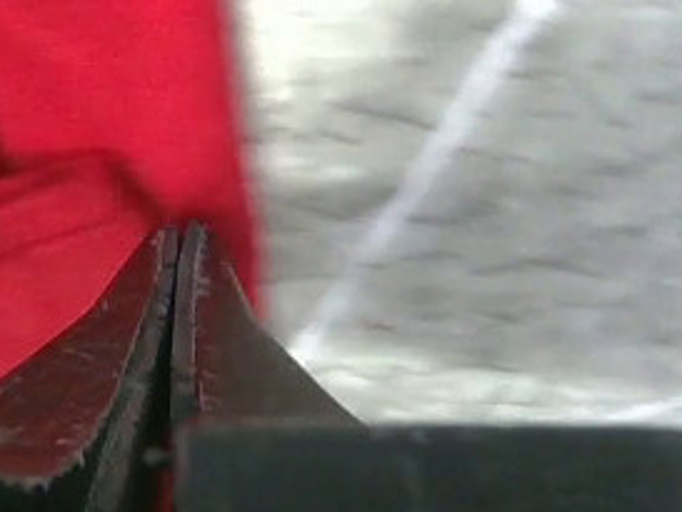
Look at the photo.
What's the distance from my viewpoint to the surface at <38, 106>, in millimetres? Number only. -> 140
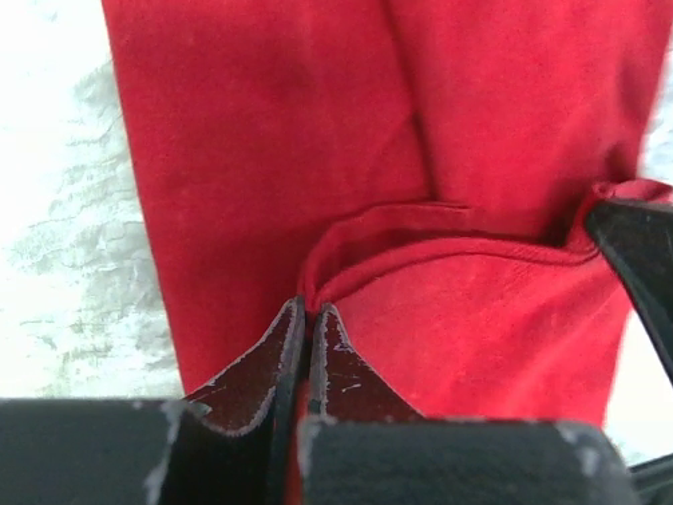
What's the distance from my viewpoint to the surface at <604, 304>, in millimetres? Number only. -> 271
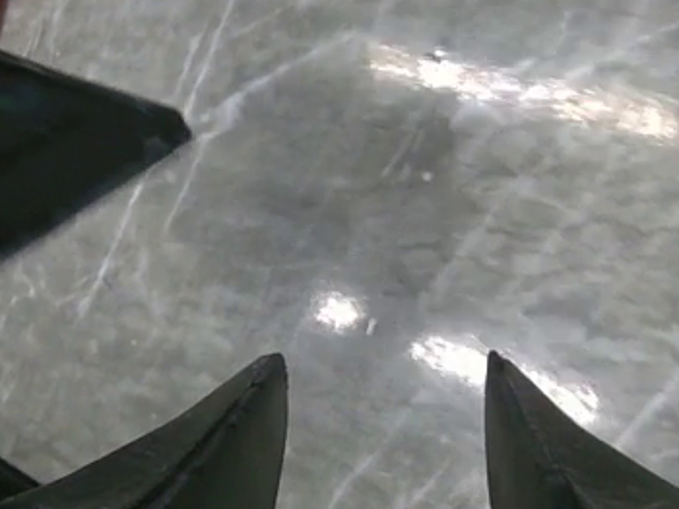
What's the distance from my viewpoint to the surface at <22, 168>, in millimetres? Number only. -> 222
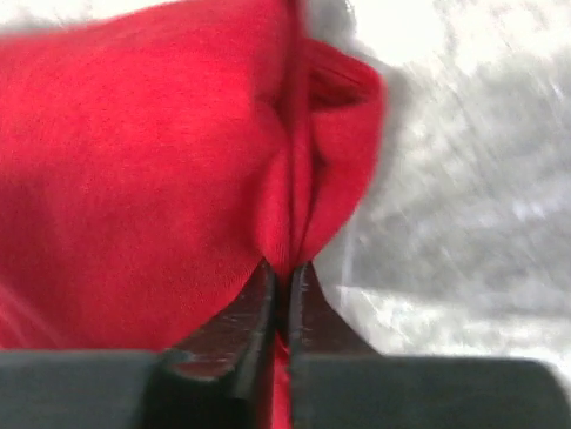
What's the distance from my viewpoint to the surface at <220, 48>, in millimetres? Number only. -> 122
